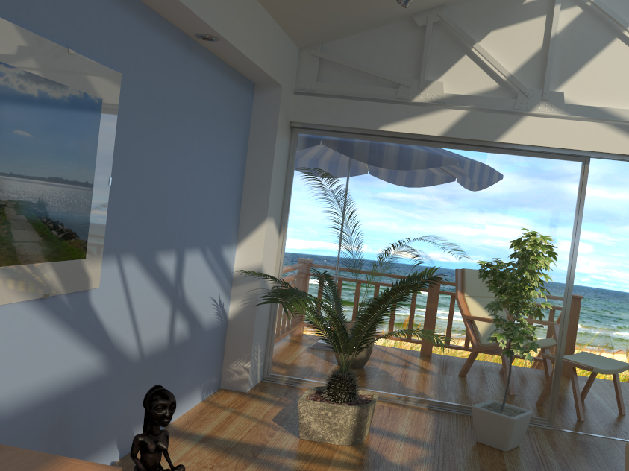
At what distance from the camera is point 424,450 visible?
3.96m

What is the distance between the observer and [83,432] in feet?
9.75

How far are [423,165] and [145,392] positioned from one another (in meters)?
2.56

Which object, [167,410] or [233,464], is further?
[233,464]

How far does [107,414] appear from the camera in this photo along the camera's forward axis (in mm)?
3170

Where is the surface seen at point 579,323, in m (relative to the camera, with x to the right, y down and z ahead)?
(4.42, 1.48, 10.88)

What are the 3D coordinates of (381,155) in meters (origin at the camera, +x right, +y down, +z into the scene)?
(0.51, -0.60, 4.97)

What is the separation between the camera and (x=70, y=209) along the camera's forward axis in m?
2.64

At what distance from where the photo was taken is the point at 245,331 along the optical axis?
187 inches

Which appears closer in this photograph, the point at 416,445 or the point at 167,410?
the point at 167,410

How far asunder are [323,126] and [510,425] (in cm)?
248

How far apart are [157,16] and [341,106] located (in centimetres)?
198

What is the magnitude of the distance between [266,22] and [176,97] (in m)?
1.00

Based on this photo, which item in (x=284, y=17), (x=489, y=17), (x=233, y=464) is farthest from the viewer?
(x=489, y=17)

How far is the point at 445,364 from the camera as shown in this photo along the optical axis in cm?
489

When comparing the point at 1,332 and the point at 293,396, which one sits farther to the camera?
the point at 293,396

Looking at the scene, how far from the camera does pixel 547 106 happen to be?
4645mm

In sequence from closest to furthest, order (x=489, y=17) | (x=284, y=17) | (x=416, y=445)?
(x=416, y=445) < (x=284, y=17) < (x=489, y=17)

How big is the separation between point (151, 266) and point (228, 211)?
115 cm

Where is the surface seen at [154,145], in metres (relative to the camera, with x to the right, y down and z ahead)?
(-0.79, -0.44, 3.31)

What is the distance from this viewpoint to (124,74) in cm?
294

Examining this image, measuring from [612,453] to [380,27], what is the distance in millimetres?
3394

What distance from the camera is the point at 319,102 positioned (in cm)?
493
